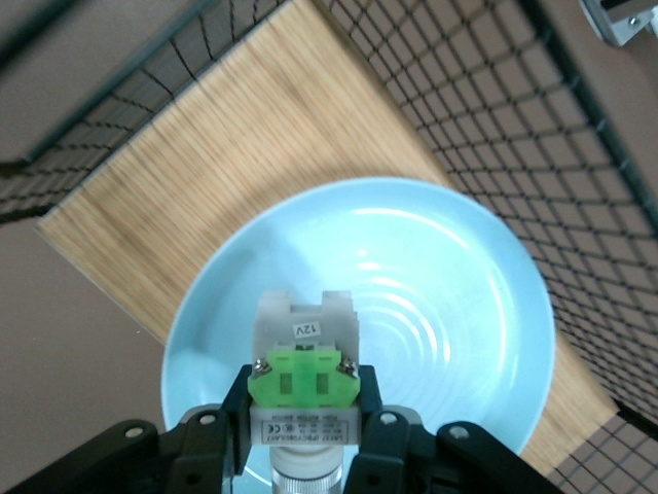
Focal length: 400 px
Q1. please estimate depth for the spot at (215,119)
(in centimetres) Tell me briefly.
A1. About 16.6 cm.

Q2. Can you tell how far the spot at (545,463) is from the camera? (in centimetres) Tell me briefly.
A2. Maybe 23.4 cm.

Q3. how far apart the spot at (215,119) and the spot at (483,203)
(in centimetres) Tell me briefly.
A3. Straight line: 12.4 cm.

